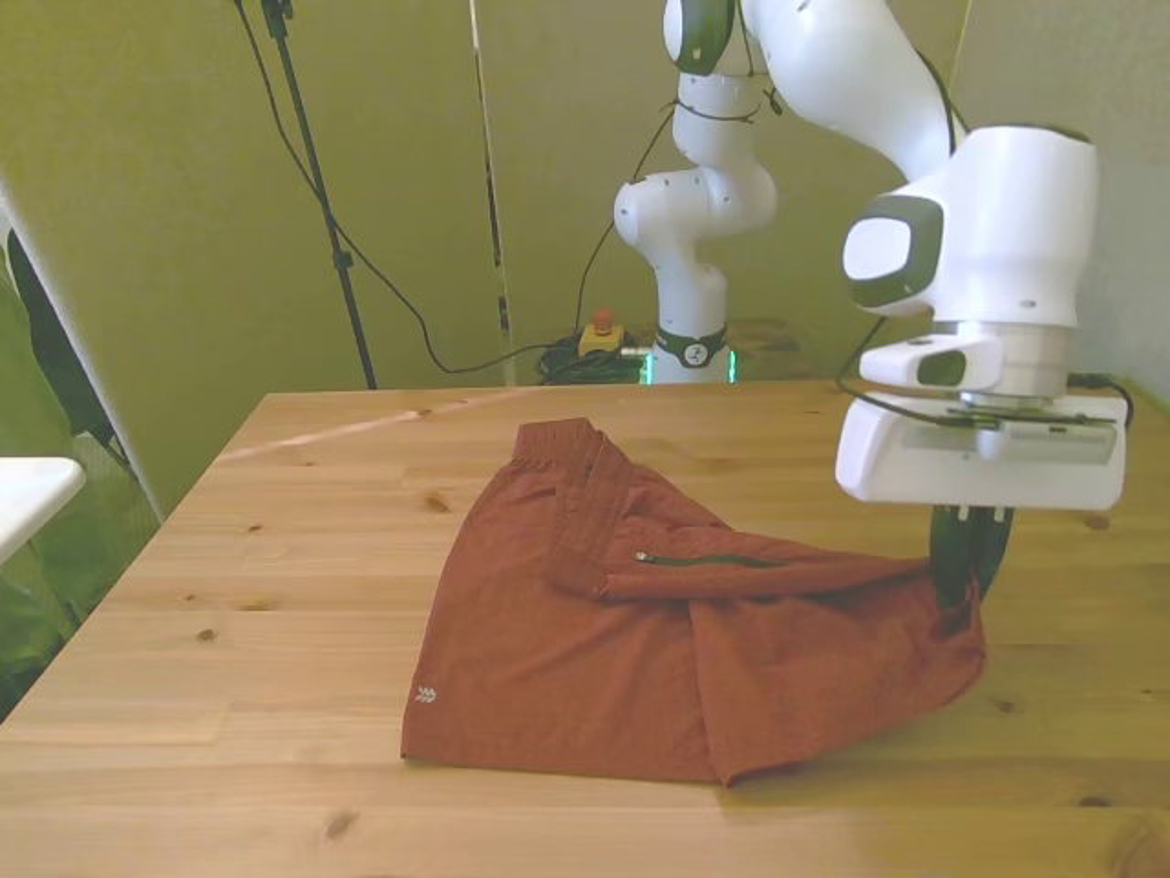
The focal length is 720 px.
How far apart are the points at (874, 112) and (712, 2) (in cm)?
21.3
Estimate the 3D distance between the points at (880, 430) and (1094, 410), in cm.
15.3
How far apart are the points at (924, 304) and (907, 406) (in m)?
0.110
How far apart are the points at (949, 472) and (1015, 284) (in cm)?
12.8
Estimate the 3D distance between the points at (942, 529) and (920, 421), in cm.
8.6
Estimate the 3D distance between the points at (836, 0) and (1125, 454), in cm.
42.5
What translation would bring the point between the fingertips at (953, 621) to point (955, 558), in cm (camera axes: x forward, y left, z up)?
-2.0, 0.9, 4.9
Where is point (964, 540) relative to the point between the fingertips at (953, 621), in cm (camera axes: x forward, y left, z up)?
-2.1, 0.3, 6.2
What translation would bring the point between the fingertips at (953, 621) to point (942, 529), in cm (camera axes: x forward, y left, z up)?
-1.3, 1.5, 6.9
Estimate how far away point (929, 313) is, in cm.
55.9
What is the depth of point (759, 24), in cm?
65.7
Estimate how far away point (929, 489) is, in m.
0.489
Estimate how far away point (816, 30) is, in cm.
60.6
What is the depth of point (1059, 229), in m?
0.440
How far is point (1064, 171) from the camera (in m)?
0.437
